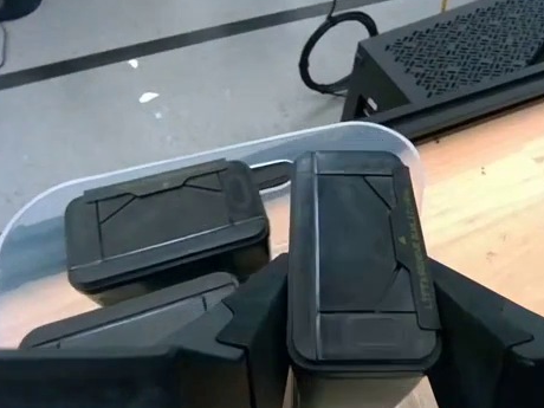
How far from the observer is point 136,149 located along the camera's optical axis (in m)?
1.234

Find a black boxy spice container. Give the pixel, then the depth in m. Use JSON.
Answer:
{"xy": [356, 256], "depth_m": 0.084}

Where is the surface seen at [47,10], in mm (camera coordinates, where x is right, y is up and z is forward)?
(-842, 735, 1531)

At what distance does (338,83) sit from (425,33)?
2.029ft

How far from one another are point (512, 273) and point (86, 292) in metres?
0.200

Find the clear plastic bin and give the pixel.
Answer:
[24,243]

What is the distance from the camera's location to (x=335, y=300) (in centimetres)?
7.9

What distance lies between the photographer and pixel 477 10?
28.16 inches

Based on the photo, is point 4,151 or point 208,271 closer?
point 208,271

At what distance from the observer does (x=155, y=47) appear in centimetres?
143.9

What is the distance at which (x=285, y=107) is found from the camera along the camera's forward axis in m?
1.303

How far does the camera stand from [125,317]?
100 mm

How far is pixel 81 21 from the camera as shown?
150.3cm

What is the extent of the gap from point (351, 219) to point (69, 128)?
4.516 ft

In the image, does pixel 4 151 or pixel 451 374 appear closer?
pixel 451 374

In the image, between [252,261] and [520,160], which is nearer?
[252,261]

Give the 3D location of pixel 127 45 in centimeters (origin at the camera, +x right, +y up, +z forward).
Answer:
(-52.1, 57.6, 144.5)

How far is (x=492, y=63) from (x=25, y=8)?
164.6 centimetres

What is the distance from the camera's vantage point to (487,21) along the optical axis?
2.296 feet
